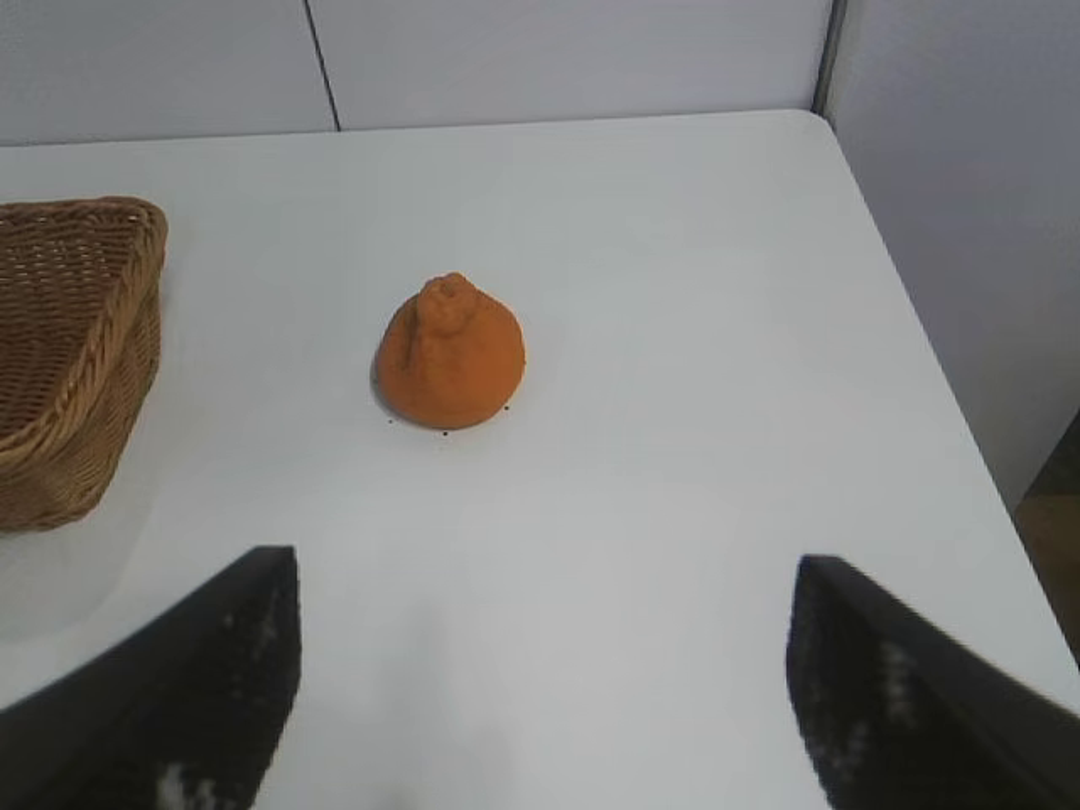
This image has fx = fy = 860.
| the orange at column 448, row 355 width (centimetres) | 8 |
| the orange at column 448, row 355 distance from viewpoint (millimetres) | 455 |
